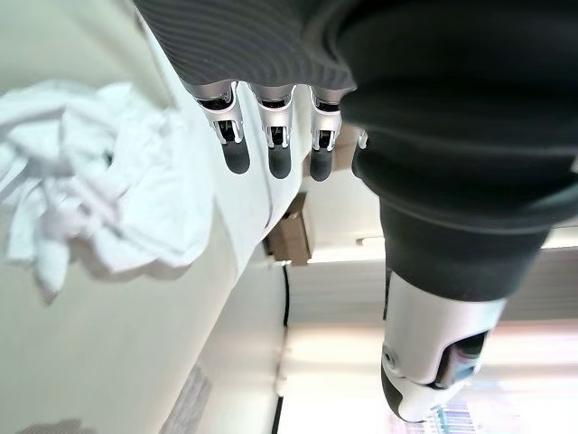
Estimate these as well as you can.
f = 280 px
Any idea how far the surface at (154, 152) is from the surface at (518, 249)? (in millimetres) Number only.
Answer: 389
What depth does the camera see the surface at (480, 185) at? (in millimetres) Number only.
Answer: 59
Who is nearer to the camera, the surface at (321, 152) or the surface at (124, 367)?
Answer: surface at (321, 152)
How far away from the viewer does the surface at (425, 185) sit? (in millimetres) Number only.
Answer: 63
